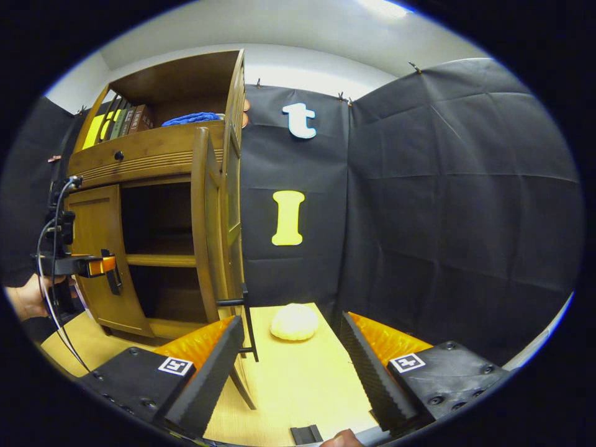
Query: Judging from the image, how far is the surface at column 440, row 189 from the surface at column 135, row 172?
A. 0.34 metres
B. 0.60 metres
Result: A
Query: depth of the surface at column 376, row 113
A. 0.11 metres
B. 0.07 metres
C. 0.19 metres
D. 0.32 metres
Result: D
Query: which of the surface at column 135, row 172 and the surface at column 297, row 197 does the camera see from farther away
A. the surface at column 297, row 197
B. the surface at column 135, row 172
Result: A
Query: The surface at column 345, row 176 from the surface at column 297, row 197, distance?
A. 0.07 metres
B. 0.12 metres
C. 0.21 metres
Result: B
Query: Tell me how far into the scene the surface at column 362, row 235 sits, measured from the camera.
A. 0.21 metres
B. 0.12 metres
C. 0.62 metres
D. 0.36 metres
Result: D
Query: Find the distance between the surface at column 376, row 113 and the surface at column 369, row 117.
A. 0.04 metres
B. 0.01 metres
C. 0.06 metres
D. 0.02 metres
Result: D
Query: The surface at column 440, row 189 closer than the surface at column 369, row 117?
A. No
B. Yes
Result: B
Query: How far does the camera sit from the surface at column 345, row 176?
A. 0.15 metres
B. 0.39 metres
C. 0.24 metres
D. 0.10 metres
Result: B
